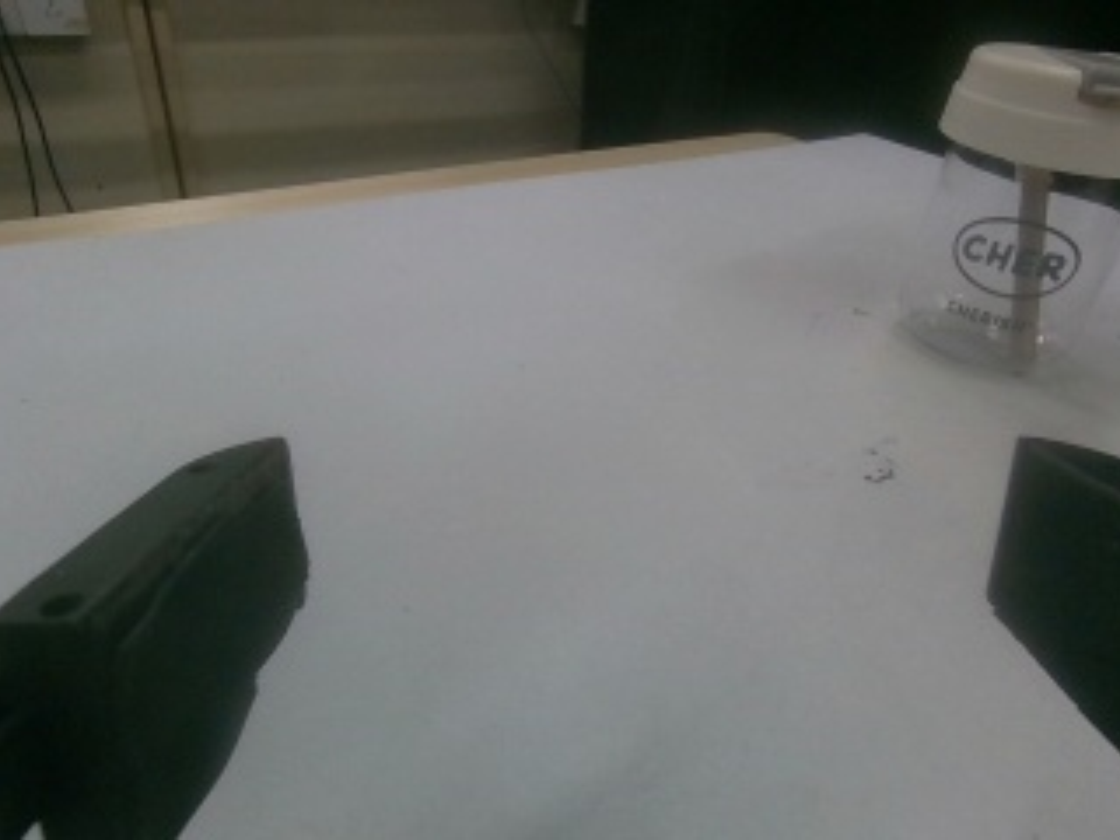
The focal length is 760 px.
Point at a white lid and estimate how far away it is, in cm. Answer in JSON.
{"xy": [1100, 113], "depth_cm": 25.4}
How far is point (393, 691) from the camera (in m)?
0.17
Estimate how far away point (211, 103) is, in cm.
138.3
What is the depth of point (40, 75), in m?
1.20
